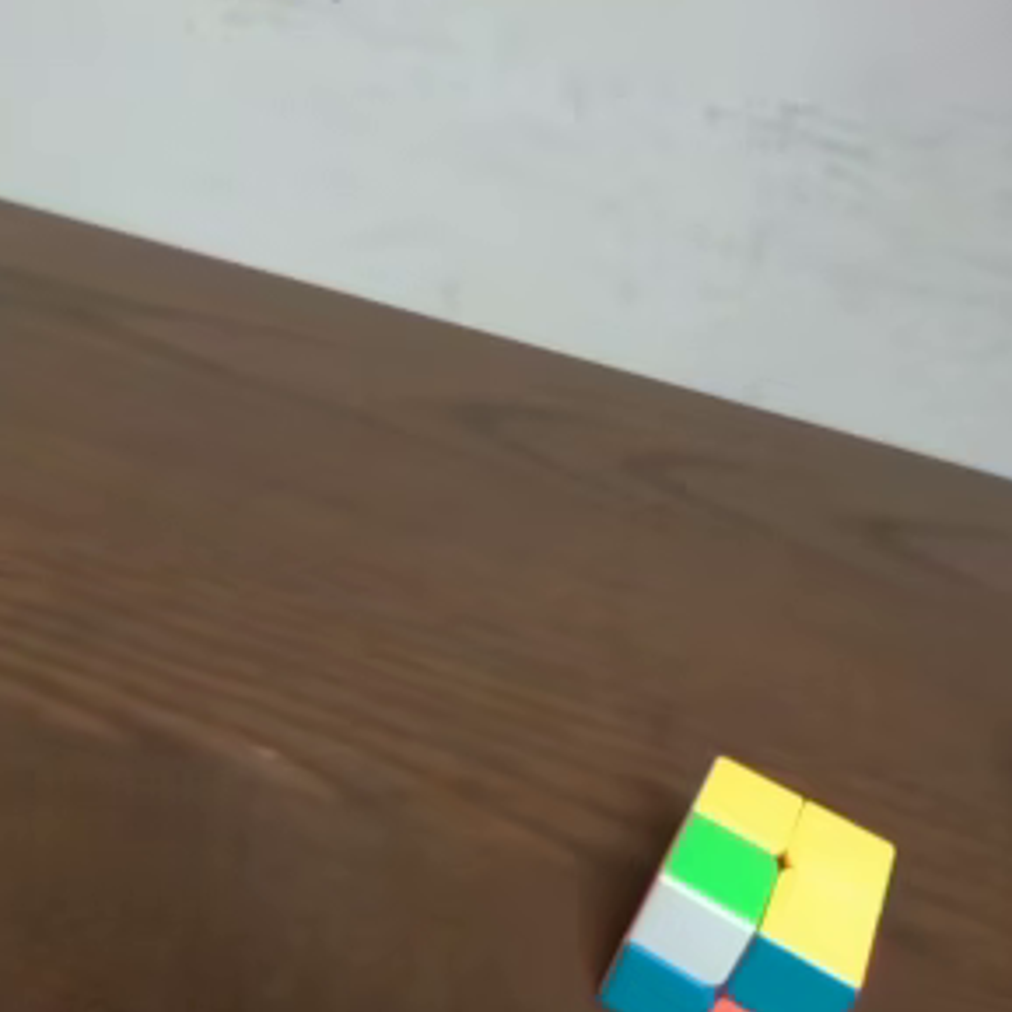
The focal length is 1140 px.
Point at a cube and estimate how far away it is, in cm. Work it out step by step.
Location: (737, 971)
Endpoints: (653, 882), (860, 986)
Size in the image = √((860 - 653)² + (986 - 882)²) = 232 px
True size ≈ 4.9 cm
Distance = focal length × true size / size in the image = 1140 × 4.9 / 232 = 24.1 cm
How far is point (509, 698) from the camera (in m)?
0.376
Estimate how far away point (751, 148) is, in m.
0.555
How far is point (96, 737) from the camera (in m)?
0.321
